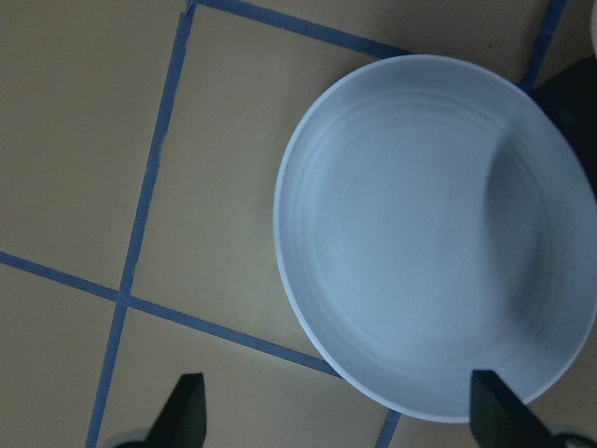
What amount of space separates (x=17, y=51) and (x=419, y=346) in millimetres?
360

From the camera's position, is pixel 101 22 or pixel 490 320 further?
pixel 101 22

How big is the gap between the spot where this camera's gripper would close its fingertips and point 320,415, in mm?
211

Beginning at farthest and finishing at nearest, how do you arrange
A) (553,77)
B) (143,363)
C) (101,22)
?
(143,363) > (101,22) > (553,77)

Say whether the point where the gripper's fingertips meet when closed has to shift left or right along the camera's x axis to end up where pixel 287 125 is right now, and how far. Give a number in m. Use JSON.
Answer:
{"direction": "left", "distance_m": 0.022}

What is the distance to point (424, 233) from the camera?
0.293 meters

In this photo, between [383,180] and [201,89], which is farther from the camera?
[201,89]

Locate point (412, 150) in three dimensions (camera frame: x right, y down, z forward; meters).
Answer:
(0.073, -0.049, 0.284)

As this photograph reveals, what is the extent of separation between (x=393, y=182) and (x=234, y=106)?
0.125m

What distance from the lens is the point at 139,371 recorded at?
35.8 centimetres

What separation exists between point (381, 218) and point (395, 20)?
0.133 m

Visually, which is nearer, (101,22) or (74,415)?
(101,22)

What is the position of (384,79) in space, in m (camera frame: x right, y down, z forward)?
(0.047, -0.082, 0.243)

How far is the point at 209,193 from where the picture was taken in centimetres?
32.4

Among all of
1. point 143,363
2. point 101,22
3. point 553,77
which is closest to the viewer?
point 553,77

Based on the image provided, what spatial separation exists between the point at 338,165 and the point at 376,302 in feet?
0.321

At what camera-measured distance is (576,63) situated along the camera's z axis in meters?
0.278

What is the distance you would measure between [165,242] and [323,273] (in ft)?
0.426

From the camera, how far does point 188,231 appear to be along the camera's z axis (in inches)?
13.03

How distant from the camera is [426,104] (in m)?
0.268

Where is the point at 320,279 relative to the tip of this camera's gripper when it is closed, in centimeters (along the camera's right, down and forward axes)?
(0.0, -2.2, 12.6)

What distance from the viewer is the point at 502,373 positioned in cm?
26.7

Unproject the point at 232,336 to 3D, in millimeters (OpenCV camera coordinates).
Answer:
(-54, 88, 342)

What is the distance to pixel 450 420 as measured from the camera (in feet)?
0.825

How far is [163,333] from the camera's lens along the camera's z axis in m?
0.349

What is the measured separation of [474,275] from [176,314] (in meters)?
0.225

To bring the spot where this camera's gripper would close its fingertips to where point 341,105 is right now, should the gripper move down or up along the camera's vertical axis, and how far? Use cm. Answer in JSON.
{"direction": "up", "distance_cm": 12.6}
